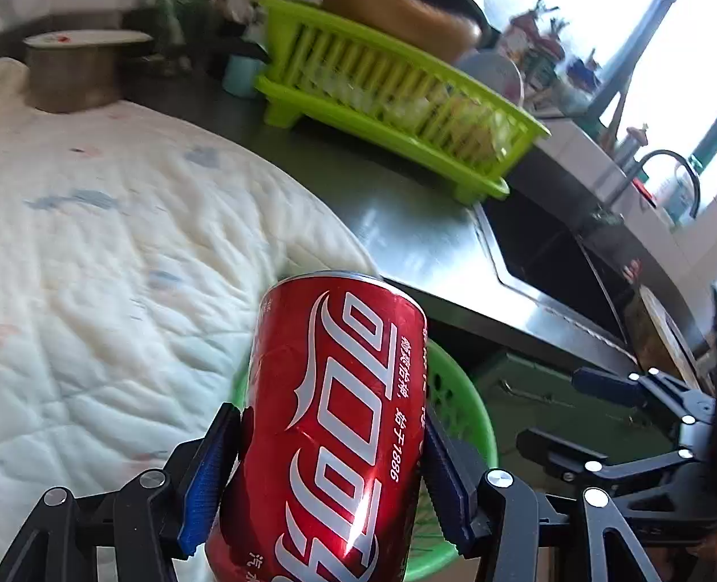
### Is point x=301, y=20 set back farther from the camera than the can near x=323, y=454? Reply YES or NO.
YES

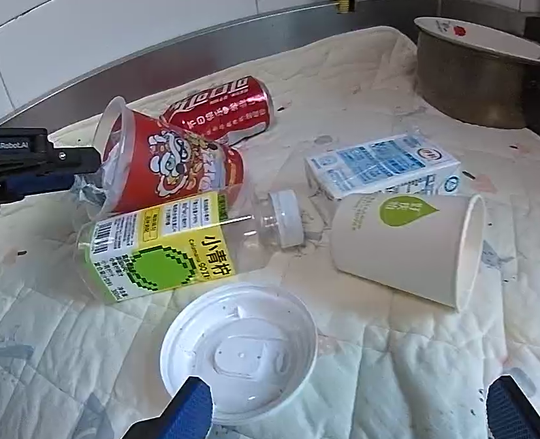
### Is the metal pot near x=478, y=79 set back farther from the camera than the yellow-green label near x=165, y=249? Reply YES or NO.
YES

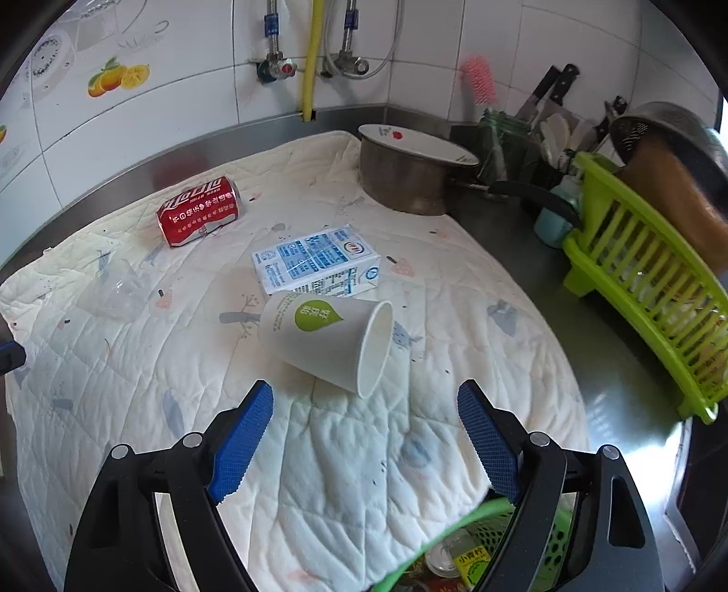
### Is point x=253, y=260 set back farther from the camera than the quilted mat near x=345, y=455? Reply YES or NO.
YES

